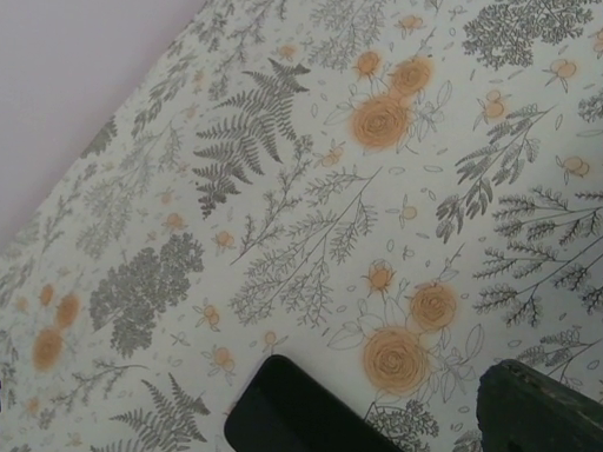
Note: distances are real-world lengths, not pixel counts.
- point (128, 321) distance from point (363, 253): 21.3 centimetres.
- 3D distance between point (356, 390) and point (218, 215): 17.8 centimetres.
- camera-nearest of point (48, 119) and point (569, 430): Point (569, 430).
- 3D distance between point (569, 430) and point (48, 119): 53.5 centimetres.
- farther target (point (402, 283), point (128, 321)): Point (128, 321).
